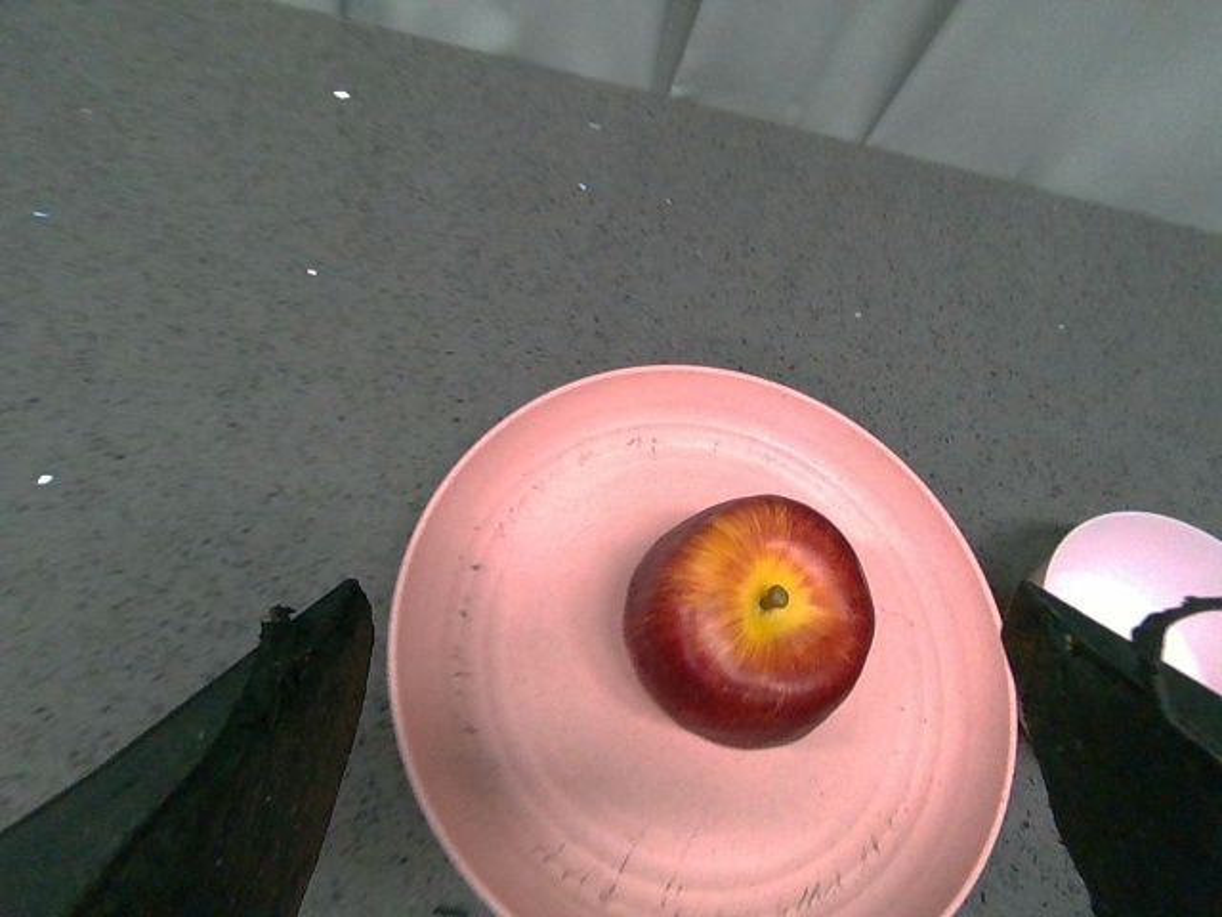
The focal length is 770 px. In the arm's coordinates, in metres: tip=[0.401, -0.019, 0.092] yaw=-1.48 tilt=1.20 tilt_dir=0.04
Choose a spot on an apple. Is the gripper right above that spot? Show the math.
Apple: at (749, 606)
Going straight down, the gripper lands at: (548, 874)
Offset right in the image ≈ 0.048 m
Offset up in the image ≈ 0.060 m
Image right, in the arm's axes = (cos(yaw), sin(yaw)) = (cos(-1.48), sin(-1.48)) = (0.091, -0.996)
Image up, in the arm's axes = (-sin(yaw), cos(yaw)) = (0.996, 0.091)
Move = offset right × image right + offset up × image up = 0.048 × (0.091, -0.996) + 0.060 × (0.996, 0.091) = (0.064, -0.042) m
Target = tip + move = (0.401, -0.019) + (0.064, -0.042) = (0.465, -0.061) m
Length of the move = √(0.064² + (-0.042)²) = 0.077 m
Lined up (within 0.02 m)? 0.077 ≥ 0.02, so no
